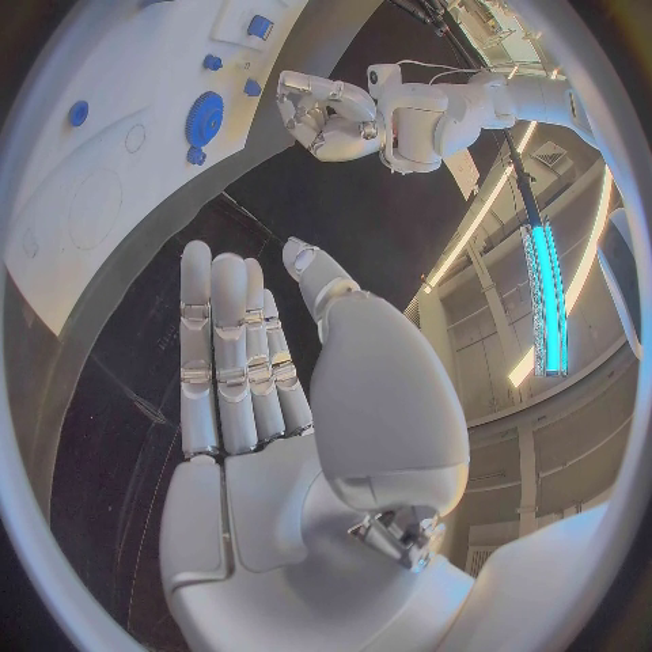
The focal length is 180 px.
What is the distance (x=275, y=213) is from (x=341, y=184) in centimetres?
36.3

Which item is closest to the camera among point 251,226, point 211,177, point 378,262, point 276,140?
point 211,177

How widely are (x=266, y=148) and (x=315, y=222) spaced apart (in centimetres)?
51.0

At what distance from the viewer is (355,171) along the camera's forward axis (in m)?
0.803

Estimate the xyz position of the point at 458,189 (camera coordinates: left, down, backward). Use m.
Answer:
(-0.867, -0.683, -0.829)

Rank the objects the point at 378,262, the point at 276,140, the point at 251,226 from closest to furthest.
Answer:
the point at 276,140, the point at 251,226, the point at 378,262

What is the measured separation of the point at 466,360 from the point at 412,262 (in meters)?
2.037

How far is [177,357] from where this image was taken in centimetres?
56.4

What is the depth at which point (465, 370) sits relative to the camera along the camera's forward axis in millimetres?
2085

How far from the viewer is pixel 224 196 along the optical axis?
0.704 meters

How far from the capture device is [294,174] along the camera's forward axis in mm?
786

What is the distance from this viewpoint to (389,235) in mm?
954

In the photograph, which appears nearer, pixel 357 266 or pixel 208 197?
pixel 208 197

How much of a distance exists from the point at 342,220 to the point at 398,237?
34.1 centimetres

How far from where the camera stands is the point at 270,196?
0.816 m

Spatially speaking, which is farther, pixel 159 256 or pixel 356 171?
pixel 356 171

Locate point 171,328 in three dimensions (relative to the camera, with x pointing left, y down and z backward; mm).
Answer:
(585, 9, -582)

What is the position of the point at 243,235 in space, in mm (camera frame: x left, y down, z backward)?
(350, -330, -760)

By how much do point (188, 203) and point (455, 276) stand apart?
324.5 cm

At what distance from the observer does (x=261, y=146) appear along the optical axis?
36.5 cm

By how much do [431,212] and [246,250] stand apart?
1046 mm

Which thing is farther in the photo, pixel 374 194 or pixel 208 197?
pixel 374 194

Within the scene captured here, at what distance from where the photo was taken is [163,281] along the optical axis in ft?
1.886
